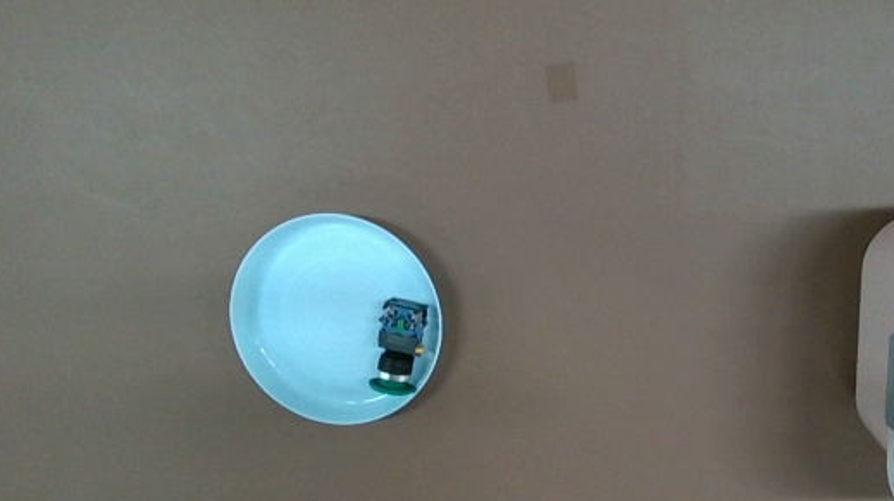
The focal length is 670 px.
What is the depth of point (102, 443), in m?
0.629
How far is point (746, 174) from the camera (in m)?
0.540
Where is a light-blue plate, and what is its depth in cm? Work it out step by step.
Location: (319, 274)
Opposite edges: (238, 270), (433, 367)
Span in the image = √((433 - 238)² + (367 - 270)²) = 218 px
Actual span ≈ 18.7 cm
Distance = focal length × actual span / span in the image = 670 × 18.7 / 218 = 57.5 cm
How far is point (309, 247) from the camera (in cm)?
57.2
